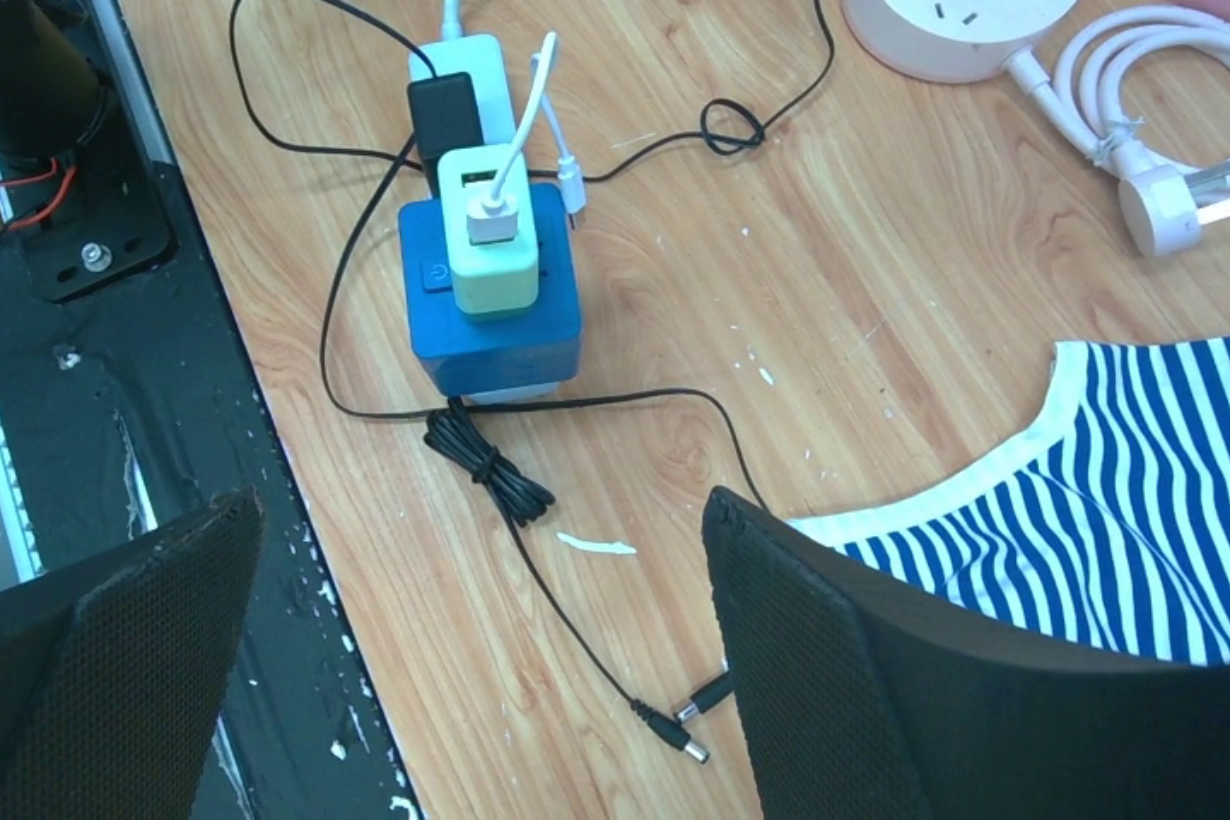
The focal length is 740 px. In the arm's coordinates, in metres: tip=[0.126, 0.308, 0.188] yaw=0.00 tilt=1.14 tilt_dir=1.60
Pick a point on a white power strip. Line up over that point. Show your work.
White power strip: pixel (947, 41)
Going straight down, the gripper lands at: (522, 559)
Error right in the picture ≈ 0.195 m
Error up in the picture ≈ 0.226 m
Picture right, in the arm's axes = (cos(yaw), sin(yaw)) = (cos(0.00), sin(0.00)) = (1.000, 0.000)
Picture up, in the arm's axes = (-sin(yaw), cos(yaw)) = (0.000, 1.000)
Move = error right · picture right + error up · picture up = 0.195 · (1.000, 0.000) + 0.226 · (0.000, 1.000) = (0.195, 0.226) m
Goal = tip + move = (0.126, 0.308) + (0.195, 0.226) = (0.321, 0.534) m
Distance to move = √(0.195² + 0.226²) = 0.298 m
Lined up before the move (within 0.02 m)? 0.298 ≥ 0.02, so no
